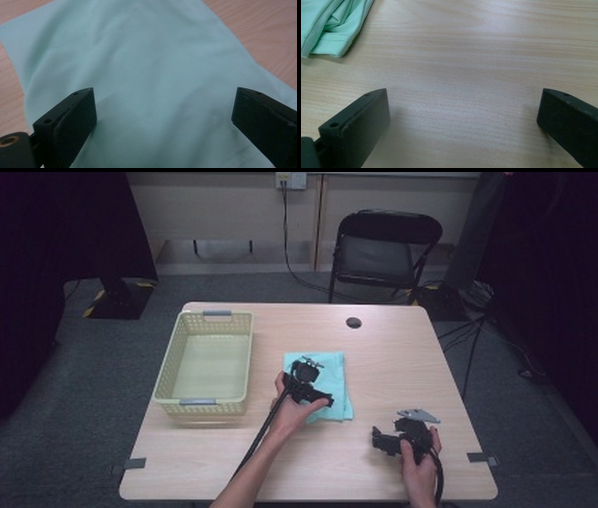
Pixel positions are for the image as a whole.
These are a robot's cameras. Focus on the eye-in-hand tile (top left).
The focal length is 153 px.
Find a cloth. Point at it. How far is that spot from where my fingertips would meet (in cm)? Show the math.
Where the fingertips would meet: pixel (161, 94), depth ≈ 11.4 cm
Cloth: pixel (147, 70), depth ≈ 12.9 cm
Forward = object depth - fingertip depth = 12.9 - 11.4 = 1.5 cm
Right of the fingertips ≈ -1.1 cm
Down from the fingertips ≈ -1.9 cm
Straight-line distance = sqrt(forward^2 + right^2 + down^2) = sqrt(1.5^2 + (-1.1)^2 + (-1.9)^2) = 2.7 cm
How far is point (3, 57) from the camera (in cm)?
12.7
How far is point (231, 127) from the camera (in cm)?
11.7
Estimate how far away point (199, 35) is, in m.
0.144
